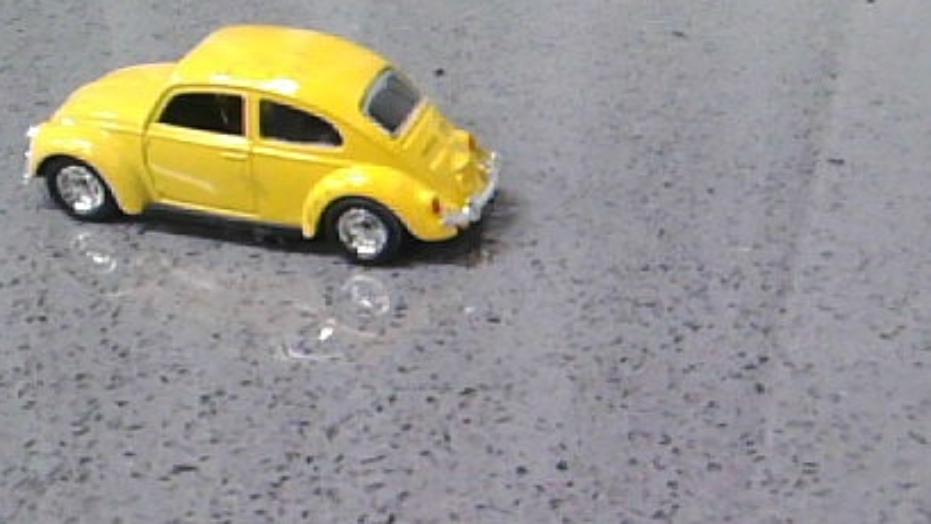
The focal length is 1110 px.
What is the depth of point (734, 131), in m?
0.33
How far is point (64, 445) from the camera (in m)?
0.20
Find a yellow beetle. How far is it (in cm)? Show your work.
Position in the image: (278, 126)
Opposite edges: (62, 104), (496, 170)
Size in pixels = √((496 - 62)² + (170 - 104)²) = 439 px
Real size ≈ 10.3 cm
Depth = focal length · real size / size in pixels = 1110 · 10.3 / 439 = 26.0 cm
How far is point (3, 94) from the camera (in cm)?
32.7
